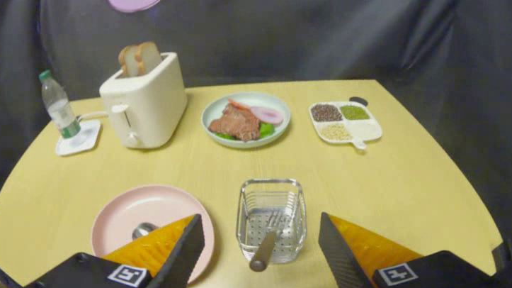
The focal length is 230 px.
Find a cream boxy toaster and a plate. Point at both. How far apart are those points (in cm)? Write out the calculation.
Cream boxy toaster: pixel (144, 98), depth ≈ 38.7 cm
Plate: pixel (251, 98), depth ≈ 59.8 cm
Gap across the image ≈ 18.9 cm
Depth gap = 59.8 - 38.7 = 21.1 cm
Total distance = √(gap across the image² + depth gap²) = √(18.9² + 21.1²) = 28.3 cm
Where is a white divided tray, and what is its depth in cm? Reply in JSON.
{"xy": [364, 128], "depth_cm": 49.6}
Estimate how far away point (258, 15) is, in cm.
65.3
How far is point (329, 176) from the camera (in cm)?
40.4
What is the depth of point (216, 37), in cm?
69.4
